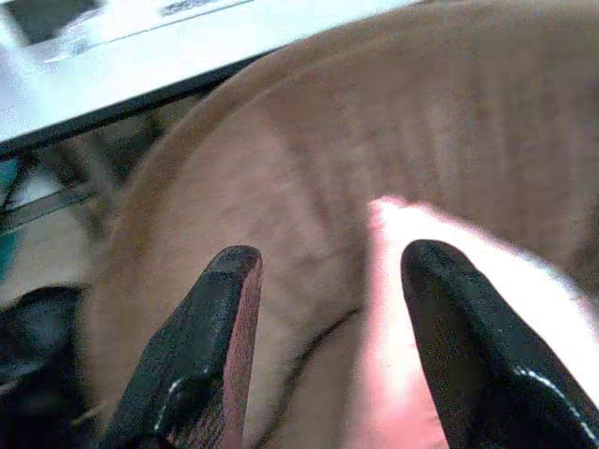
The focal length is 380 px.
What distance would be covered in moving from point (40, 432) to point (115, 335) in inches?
26.56

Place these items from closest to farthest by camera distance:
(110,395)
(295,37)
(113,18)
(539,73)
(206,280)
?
(206,280), (110,395), (539,73), (295,37), (113,18)

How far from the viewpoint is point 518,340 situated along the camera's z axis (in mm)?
61

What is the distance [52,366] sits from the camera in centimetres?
88.7

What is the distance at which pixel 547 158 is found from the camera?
1.552 feet

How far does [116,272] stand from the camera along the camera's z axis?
1.295ft

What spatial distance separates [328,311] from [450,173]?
24.8 cm

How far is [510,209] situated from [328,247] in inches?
9.68

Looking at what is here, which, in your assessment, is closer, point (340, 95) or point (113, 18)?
point (340, 95)

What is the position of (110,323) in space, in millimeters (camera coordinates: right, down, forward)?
(-188, 97, 378)

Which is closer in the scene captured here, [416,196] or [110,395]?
[110,395]

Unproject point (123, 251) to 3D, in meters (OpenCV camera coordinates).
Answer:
(-0.187, 0.027, 0.403)

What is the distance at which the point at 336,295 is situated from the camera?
0.540 metres

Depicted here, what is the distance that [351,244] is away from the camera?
516 mm

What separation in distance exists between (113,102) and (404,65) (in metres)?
0.381

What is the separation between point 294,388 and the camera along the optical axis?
508mm

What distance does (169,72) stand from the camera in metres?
0.549

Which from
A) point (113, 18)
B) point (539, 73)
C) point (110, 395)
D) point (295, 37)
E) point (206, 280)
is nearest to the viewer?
point (206, 280)

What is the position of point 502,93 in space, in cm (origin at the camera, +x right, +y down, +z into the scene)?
(24.4, -16.1, 46.3)

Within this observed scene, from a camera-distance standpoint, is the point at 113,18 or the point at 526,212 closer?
the point at 526,212

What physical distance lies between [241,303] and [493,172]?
49.6 cm

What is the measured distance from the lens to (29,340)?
0.892 metres

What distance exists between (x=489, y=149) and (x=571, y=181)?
0.108 meters
